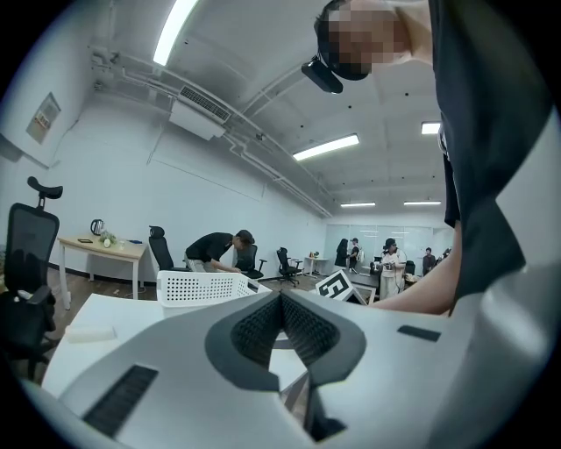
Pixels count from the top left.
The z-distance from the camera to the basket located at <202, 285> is 1.6ft.
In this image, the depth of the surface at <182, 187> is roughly 6.7ft.
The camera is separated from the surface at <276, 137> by 9.5ft.
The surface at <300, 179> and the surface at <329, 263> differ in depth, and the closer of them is the surface at <300, 179>.
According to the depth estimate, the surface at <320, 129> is 8.2ft from the camera.
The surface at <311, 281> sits 13.1ft from the camera.
